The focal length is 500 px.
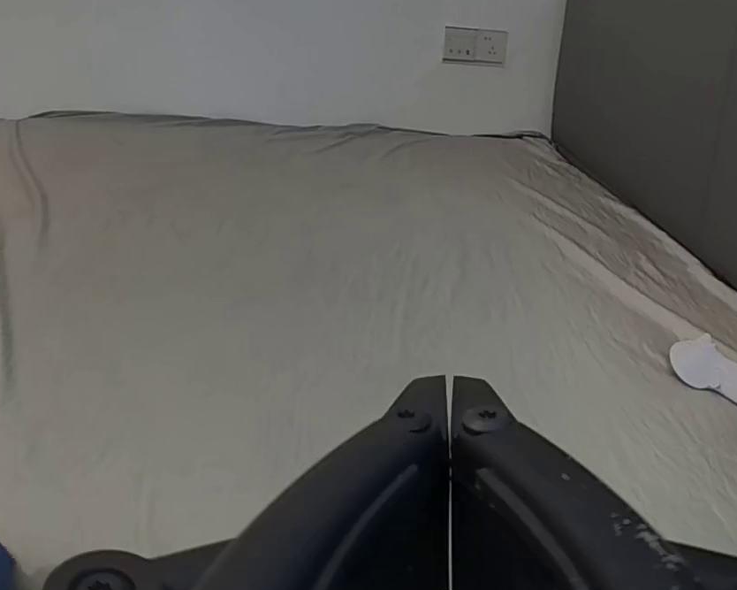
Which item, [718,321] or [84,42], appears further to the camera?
[84,42]

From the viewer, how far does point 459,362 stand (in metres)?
0.548

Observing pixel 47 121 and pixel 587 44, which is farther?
pixel 47 121

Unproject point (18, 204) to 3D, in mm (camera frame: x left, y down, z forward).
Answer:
(660, -119, 800)

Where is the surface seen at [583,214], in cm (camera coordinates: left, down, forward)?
(-40.3, -14.1, 87.4)

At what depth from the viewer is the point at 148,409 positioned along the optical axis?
469 millimetres

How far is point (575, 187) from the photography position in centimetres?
99.9

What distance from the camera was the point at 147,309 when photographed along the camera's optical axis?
0.597 m

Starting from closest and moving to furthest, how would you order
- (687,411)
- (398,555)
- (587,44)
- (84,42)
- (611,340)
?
(398,555) < (687,411) < (611,340) < (587,44) < (84,42)

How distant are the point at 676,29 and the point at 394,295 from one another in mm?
650

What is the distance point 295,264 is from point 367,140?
0.641m

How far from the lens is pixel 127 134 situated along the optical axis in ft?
3.832

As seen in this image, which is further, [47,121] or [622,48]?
[47,121]

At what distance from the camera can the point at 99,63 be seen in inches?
48.38

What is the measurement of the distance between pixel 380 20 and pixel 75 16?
2.961 ft

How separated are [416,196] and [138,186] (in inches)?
21.34

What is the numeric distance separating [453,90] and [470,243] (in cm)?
70.2

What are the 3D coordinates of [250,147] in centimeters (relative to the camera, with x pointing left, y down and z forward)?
(28.8, -33.7, 114.5)

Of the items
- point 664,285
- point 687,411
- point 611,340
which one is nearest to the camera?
point 687,411

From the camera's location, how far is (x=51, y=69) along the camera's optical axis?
48.44 inches

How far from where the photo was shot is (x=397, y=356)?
55.5cm

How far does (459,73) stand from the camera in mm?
1261

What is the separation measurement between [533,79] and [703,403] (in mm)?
1099
